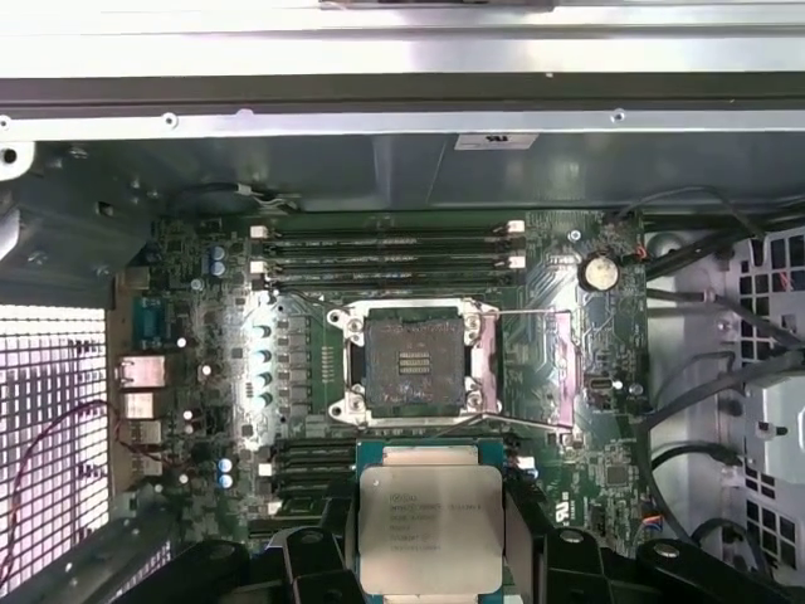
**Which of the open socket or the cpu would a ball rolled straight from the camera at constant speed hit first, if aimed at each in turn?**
The cpu

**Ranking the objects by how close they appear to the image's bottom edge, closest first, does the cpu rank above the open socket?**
Yes

